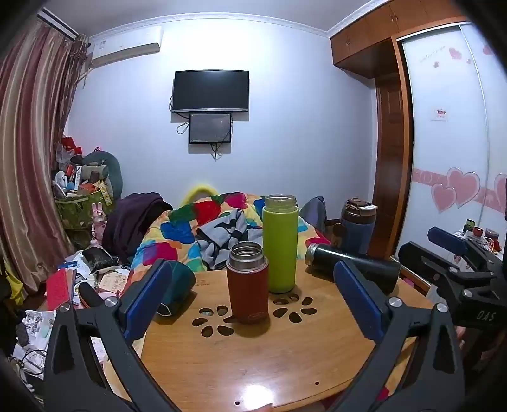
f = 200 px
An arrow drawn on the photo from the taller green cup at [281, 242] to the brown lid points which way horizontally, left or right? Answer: Right
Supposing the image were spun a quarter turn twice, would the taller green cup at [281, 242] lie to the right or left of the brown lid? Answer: Right
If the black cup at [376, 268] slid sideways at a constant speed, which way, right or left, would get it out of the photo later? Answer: Left
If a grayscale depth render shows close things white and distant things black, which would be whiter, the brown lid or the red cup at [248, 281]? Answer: The red cup
